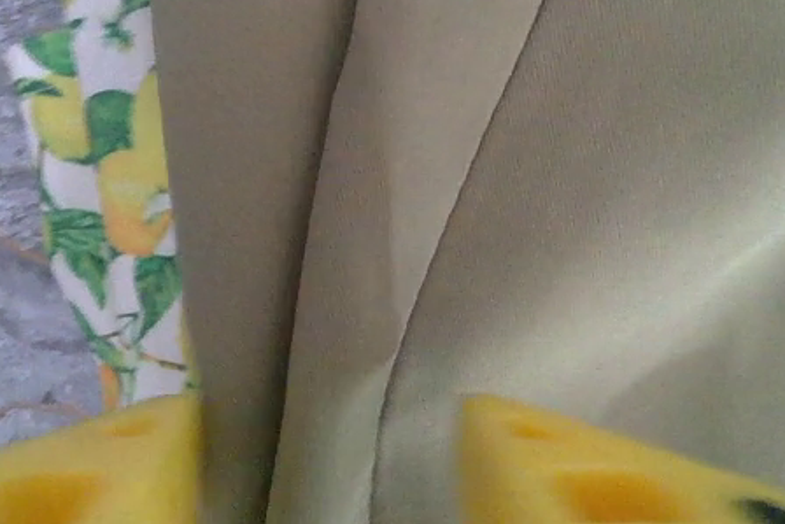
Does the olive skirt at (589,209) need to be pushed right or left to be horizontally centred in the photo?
left
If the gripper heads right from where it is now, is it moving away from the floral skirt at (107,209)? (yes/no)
yes
